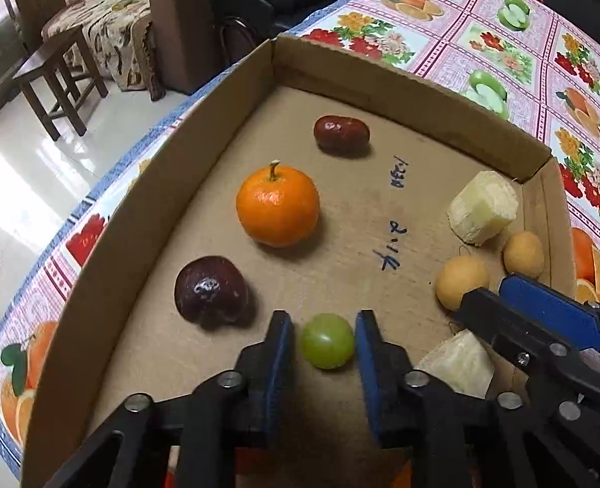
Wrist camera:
With the green grape at [328, 341] set to zero depth, the cardboard tray at [414, 79] sits at 5.1 centimetres.
From the lens, the red date at [341, 134] is about 16.1 centimetres away.
From where the picture was taken, the dark plum at [210, 290] is about 11.4 centimetres away.
Judging by eye, pixel [146, 230] is 13.1 centimetres from the camera.
The range from the camera to pixel [63, 149] is 121.7 centimetres.
The real-world distance between the cardboard tray at [414, 79] and the green grape at [328, 341] is approximately 15.5 centimetres.
